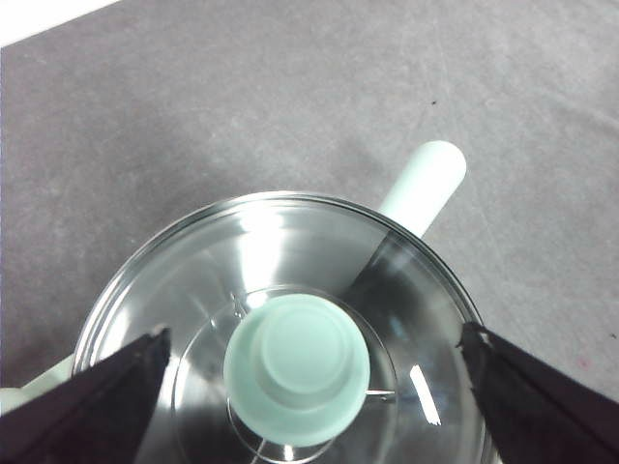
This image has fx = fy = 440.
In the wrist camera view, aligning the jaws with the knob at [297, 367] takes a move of 7 millimeters to the left and 10 millimeters down.
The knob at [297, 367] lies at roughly 127 millimeters from the camera.
